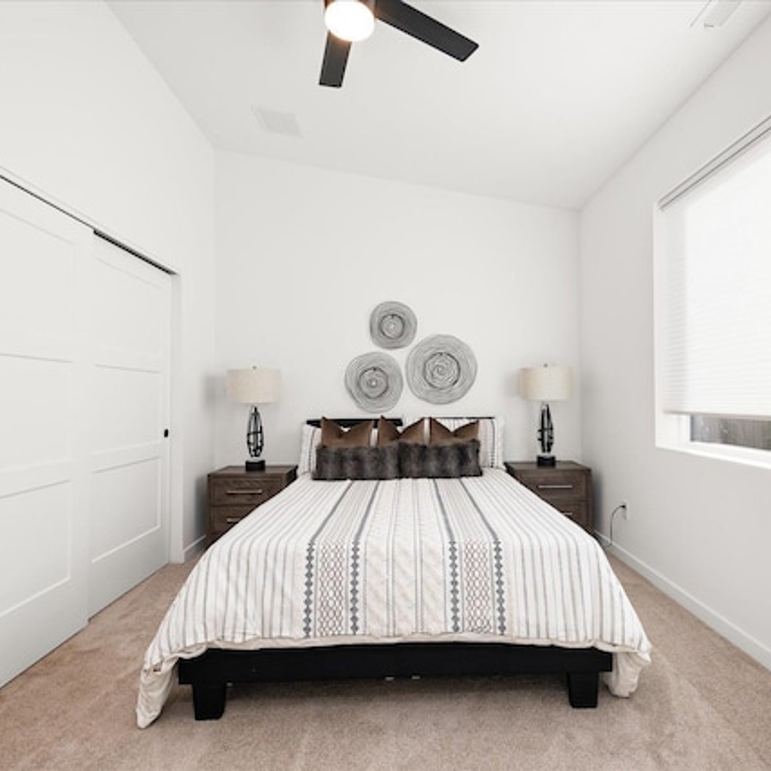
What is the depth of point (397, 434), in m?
3.383
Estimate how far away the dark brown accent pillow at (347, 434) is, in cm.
327.0
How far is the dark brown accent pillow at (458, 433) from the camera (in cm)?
337.5
